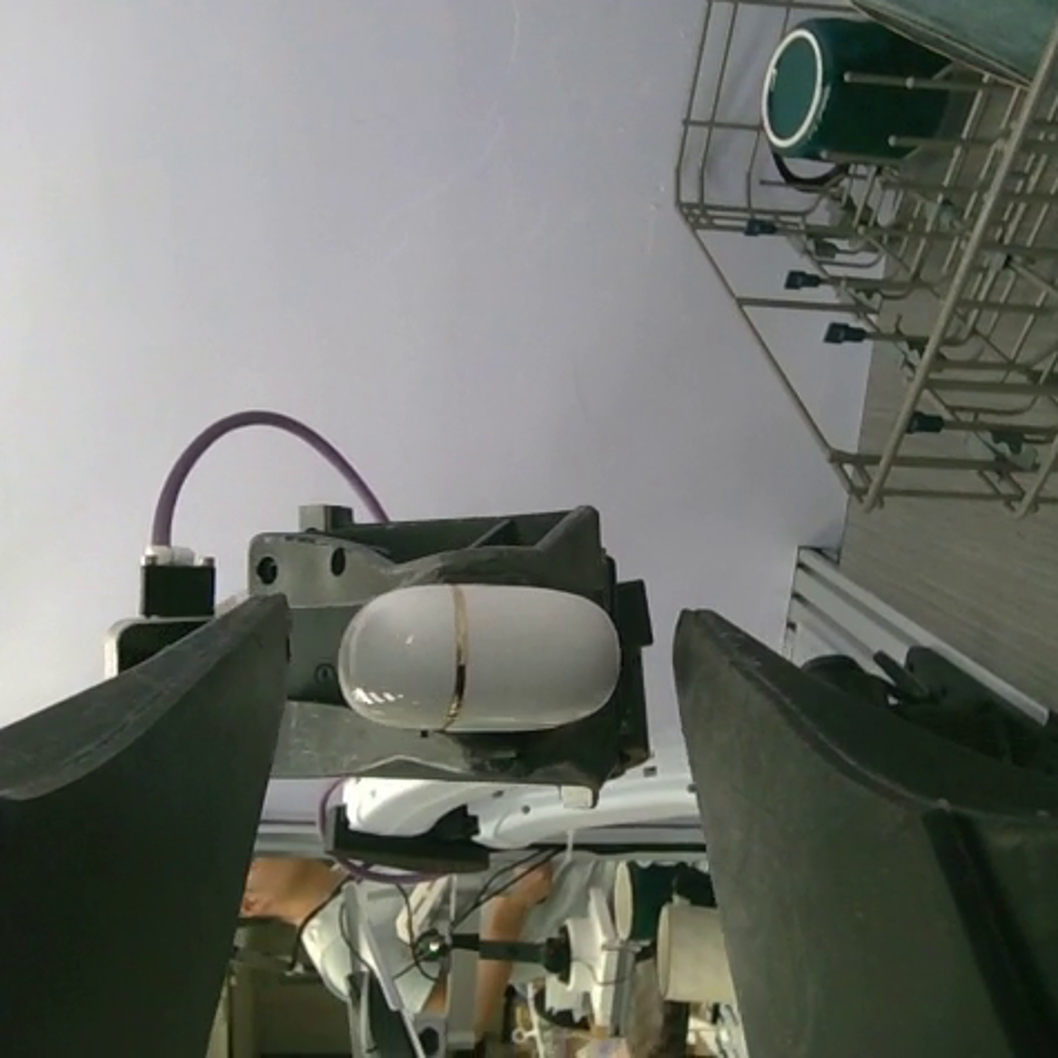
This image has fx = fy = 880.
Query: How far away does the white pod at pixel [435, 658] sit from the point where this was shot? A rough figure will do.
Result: around 13 cm
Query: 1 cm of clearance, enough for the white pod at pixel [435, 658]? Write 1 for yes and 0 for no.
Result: 0
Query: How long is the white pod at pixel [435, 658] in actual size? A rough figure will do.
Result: around 4 cm
